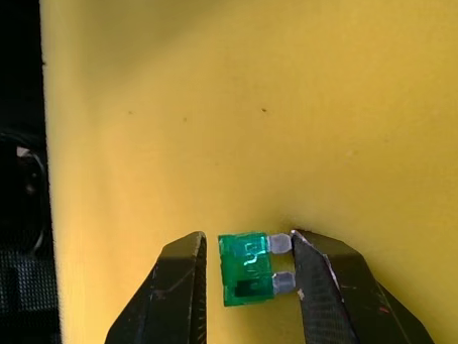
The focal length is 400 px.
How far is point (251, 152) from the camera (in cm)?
10.2
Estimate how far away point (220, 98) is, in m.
0.11
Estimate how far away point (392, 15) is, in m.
0.08
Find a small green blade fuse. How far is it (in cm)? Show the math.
Pixel: (249, 278)
Edge pixels: (253, 232), (260, 301)
Size in the image = sqrt((260 - 253)^2 + (301 - 232)^2) = 69 px
Physical size: about 1.7 cm
Depth = focal length * physical size / size in the image = 400 * 1.7 / 69 = 9.9 cm
